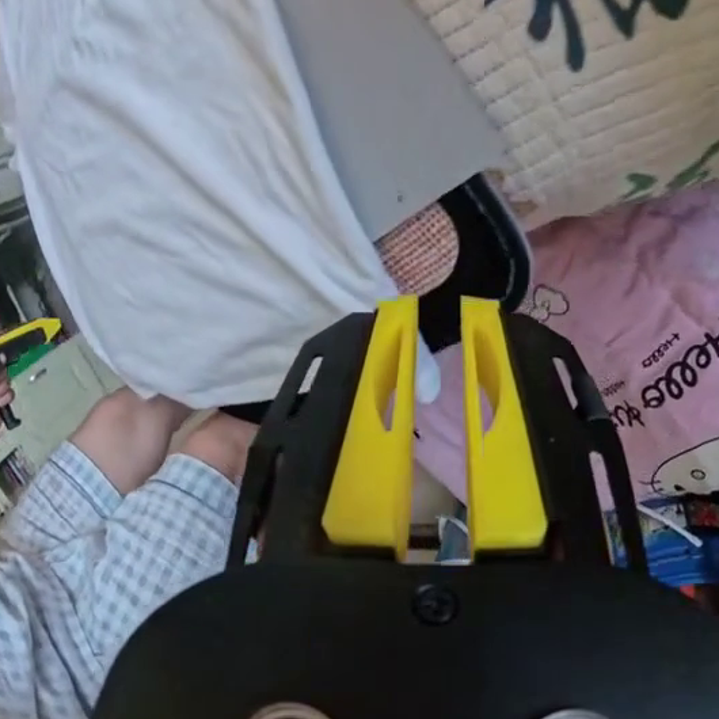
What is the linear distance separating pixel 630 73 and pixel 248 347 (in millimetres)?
326

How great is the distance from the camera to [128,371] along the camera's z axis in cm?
46.2

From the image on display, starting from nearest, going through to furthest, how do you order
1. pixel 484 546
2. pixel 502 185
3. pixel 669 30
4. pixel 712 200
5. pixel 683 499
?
pixel 484 546
pixel 669 30
pixel 502 185
pixel 712 200
pixel 683 499

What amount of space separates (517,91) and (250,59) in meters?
0.148

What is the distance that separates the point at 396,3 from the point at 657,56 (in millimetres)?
129

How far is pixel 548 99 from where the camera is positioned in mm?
135

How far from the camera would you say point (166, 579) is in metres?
0.337

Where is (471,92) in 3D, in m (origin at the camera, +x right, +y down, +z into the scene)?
(0.047, -0.122, 0.142)

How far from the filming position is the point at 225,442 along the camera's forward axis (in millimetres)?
421

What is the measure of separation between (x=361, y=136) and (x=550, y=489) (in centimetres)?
18.3

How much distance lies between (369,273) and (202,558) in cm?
34.0

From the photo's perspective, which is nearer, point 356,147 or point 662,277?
point 356,147

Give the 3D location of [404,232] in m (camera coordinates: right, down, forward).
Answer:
(0.024, -0.072, 0.207)

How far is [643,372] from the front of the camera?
0.373 m

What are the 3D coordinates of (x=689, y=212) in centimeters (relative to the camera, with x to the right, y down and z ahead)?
(36.4, -15.9, 29.4)

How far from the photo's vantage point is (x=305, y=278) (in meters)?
0.239

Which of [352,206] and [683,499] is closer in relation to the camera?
[352,206]

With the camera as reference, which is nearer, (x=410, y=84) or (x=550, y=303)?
(x=410, y=84)

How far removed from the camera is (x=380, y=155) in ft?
0.582

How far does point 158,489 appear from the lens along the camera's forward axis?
0.388 m

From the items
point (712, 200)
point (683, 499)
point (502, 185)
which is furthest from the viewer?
point (683, 499)

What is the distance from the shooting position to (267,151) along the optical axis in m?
0.201

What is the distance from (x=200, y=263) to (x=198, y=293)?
0.100ft
